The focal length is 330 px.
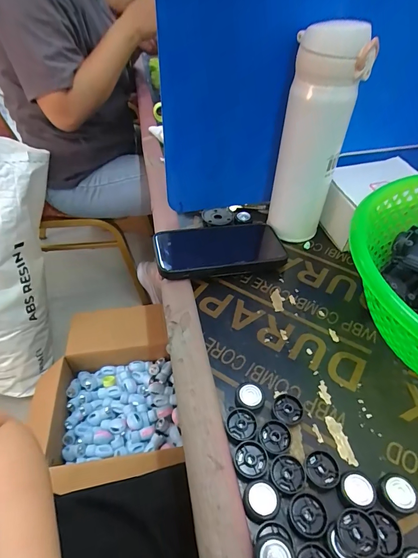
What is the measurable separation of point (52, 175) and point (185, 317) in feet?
2.262

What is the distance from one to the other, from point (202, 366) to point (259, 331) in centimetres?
7.1

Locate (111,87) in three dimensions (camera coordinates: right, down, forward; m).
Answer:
(-0.225, -0.443, 0.772)

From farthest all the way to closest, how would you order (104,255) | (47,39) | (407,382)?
(104,255), (47,39), (407,382)

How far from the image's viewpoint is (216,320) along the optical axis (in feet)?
1.108

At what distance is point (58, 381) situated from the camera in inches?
36.58

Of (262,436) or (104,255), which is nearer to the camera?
(262,436)

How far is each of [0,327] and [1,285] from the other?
110 mm

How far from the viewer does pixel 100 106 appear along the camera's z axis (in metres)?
0.753

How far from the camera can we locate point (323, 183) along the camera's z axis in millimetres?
373

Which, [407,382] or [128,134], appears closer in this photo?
[407,382]

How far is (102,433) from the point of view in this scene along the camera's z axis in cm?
84.2

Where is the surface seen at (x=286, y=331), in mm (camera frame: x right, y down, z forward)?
(77, 52, 328)

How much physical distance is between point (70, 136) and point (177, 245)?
568mm

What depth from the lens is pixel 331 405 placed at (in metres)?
0.276

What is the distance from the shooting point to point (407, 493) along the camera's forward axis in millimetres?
224

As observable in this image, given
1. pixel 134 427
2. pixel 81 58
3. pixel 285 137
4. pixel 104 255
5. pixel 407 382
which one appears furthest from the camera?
pixel 104 255

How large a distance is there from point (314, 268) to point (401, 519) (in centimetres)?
24.1

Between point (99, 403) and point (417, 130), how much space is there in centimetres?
89.6

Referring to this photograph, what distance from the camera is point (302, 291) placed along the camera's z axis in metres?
0.365

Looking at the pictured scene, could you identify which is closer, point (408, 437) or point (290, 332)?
point (408, 437)

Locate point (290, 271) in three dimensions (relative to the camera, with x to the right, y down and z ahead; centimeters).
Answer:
(9.5, -0.9, 38.7)

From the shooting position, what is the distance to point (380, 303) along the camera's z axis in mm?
269
